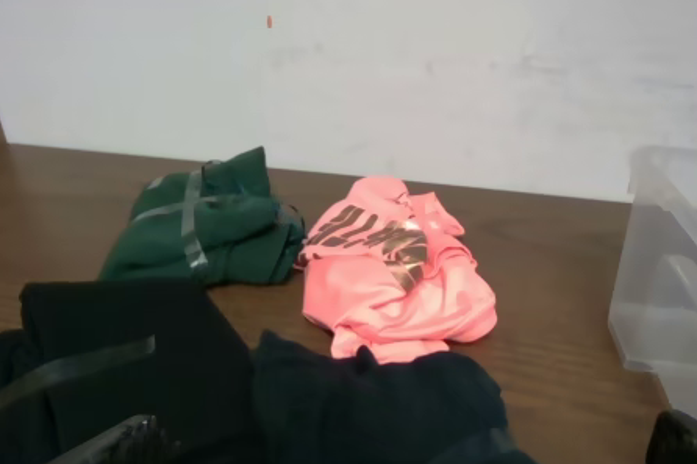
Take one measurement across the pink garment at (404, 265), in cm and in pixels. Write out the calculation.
Physical size ≈ 13.2 cm
Edges: (305, 313), (458, 240)
Size in the image = √((458 - 305)² + (313 - 240)²) = 170 px
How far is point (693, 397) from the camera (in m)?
0.29
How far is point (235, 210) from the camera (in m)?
0.41
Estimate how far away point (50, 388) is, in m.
0.25
